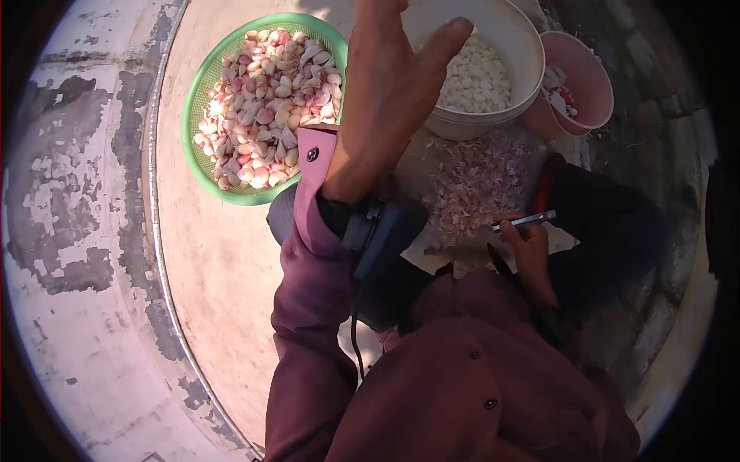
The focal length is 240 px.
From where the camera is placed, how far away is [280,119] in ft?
1.09

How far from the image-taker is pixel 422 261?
72.7cm

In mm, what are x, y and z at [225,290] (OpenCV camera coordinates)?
(-759, 384, 1098)

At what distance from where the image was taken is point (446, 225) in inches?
26.67

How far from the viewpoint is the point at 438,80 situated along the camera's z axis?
123 millimetres

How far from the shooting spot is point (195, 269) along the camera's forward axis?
46.46 inches

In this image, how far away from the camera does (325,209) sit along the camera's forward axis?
163 millimetres

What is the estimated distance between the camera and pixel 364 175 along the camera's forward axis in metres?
0.15

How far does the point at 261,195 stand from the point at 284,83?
199mm

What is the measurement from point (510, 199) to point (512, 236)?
37.4 cm

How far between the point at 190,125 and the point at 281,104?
229 mm

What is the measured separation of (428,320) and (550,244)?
0.56 m

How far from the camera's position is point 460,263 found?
0.69 m

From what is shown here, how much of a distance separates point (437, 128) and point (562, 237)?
0.53 metres

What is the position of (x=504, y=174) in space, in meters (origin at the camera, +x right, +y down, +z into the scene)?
(0.394, -0.128, 0.572)

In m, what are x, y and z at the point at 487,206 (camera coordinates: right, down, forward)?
(0.350, -0.037, 0.605)

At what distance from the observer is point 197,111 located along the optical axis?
37.6cm
